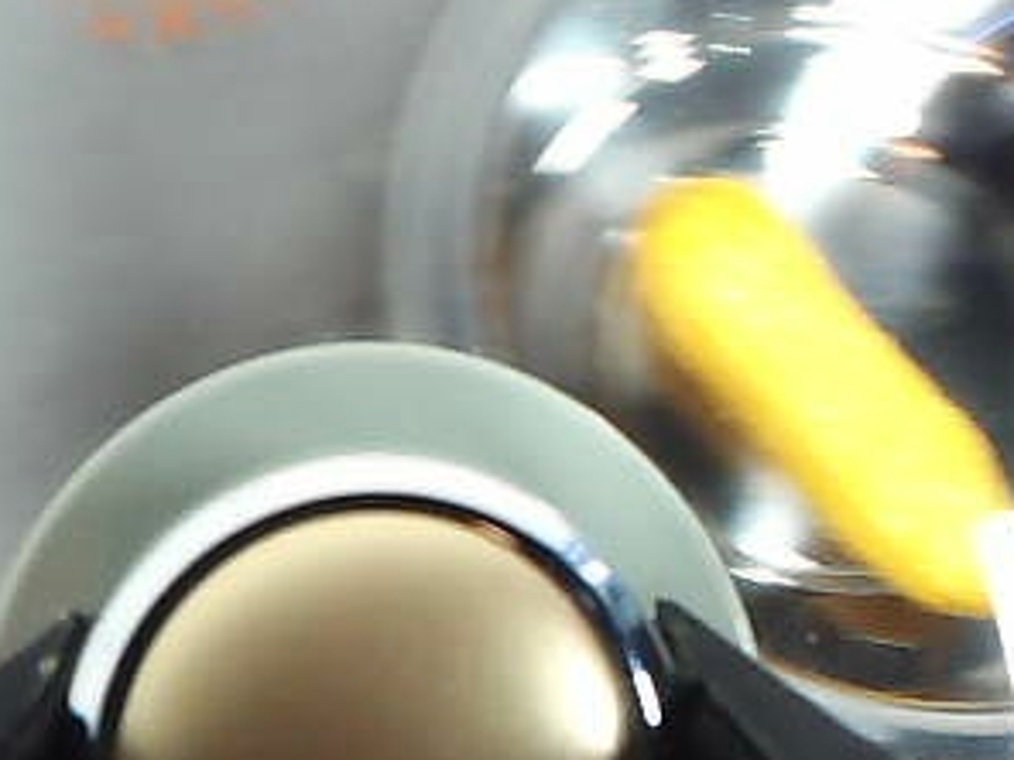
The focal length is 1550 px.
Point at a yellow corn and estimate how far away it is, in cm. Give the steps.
Location: (751, 320)
Edge pixels: (650, 206), (982, 575)
Span in the image = sqrt((982 - 650)**2 + (575 - 206)**2) = 496 px
Actual span ~ 12.0 cm
Depth = focal length * actual span / span in the image = 1550 * 12.0 / 496 = 37.5 cm
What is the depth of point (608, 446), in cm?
13.3
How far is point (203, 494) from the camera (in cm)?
12.7
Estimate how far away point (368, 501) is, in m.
0.12
